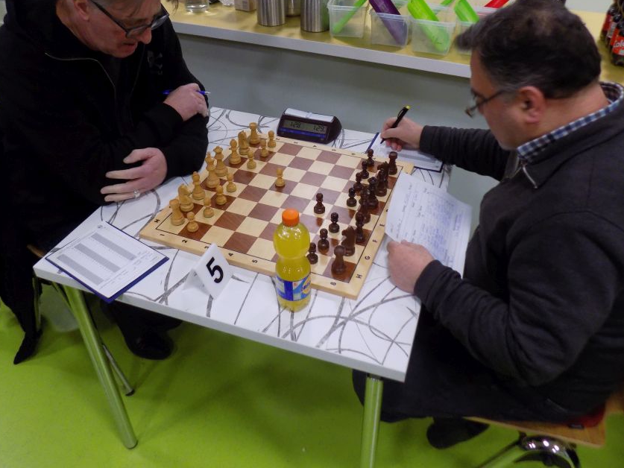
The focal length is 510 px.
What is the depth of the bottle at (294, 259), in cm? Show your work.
Edges: (291, 208), (293, 311)
Real size ≈ 19.0 cm
Size in pixels = √((293 - 291)² + (311 - 208)²) = 103 px
Depth = focal length × real size / size in pixels = 510 × 19.0 / 103 = 94.1 cm
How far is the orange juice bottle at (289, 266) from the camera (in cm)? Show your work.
Edges: (291, 208), (293, 311)
Real size ≈ 19.0 cm
Size in pixels = √((293 - 291)² + (311 - 208)²) = 103 px
Depth = focal length × real size / size in pixels = 510 × 19.0 / 103 = 94.1 cm
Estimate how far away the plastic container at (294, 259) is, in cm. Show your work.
Edges: (291, 208), (293, 311)
Real size ≈ 19.0 cm
Size in pixels = √((293 - 291)² + (311 - 208)²) = 103 px
Depth = focal length × real size / size in pixels = 510 × 19.0 / 103 = 94.1 cm
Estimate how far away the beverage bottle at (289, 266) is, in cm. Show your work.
Edges: (291, 208), (293, 311)
Real size ≈ 18.8 cm
Size in pixels = √((293 - 291)² + (311 - 208)²) = 103 px
Depth = focal length × real size / size in pixels = 510 × 18.8 / 103 = 93.1 cm
